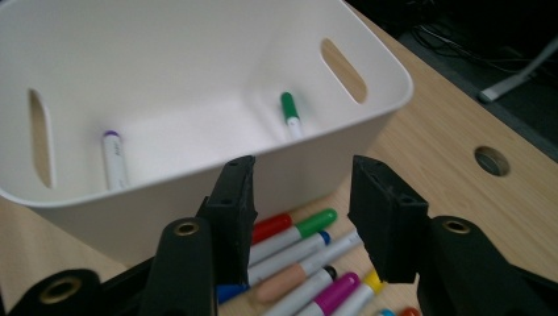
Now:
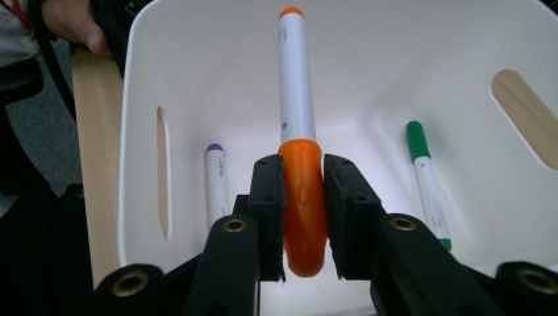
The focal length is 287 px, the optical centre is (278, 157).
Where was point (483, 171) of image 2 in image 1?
[331, 118]
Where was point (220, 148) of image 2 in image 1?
[115, 133]
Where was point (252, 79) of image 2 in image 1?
[129, 68]
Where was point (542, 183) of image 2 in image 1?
[357, 115]
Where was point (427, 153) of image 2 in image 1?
[295, 114]
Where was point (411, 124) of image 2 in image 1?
[283, 95]
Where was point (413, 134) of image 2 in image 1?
[286, 103]
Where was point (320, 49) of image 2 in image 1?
[181, 37]
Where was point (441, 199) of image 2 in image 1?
hidden
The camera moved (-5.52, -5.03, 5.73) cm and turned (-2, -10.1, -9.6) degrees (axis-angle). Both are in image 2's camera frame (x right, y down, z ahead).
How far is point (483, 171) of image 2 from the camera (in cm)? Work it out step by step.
In image 1: (331, 118)
Lens distortion: small
Corrected for the turn = (331, 118) rotated by (2, 10.1, 9.6) degrees = (393, 120)
Shift in x = 393 − 483 = -90 px
Pixels from centre = 393 − 278 = 115 px
Depth = (focal length × move right − pixels from centre × move ahead) / shift = (287 × (-5.52) − 115 × 5.73) / (-90) = (-1584.24 − 658.95) / (-90) = -2243.19 / (-90) = 24.9 cm
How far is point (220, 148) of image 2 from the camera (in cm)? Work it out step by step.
In image 1: (115, 133)
Lens distortion: small
Corrected for the turn = (115, 133) rotated by (2, 10.1, 9.6) degrees = (182, 104)
Shift in y = 104 − 148 = -44 px
Pixels from centre = 104 − 157 = -53 px
Depth = (focal length × move down − pixels from centre × move ahead) / shift = (287 × (-5.03) − (-53) × 5.73) / (-44) = (-1443.61 − (-303.69)) / (-44) = -1139.92 / (-44) = 25.9 cm
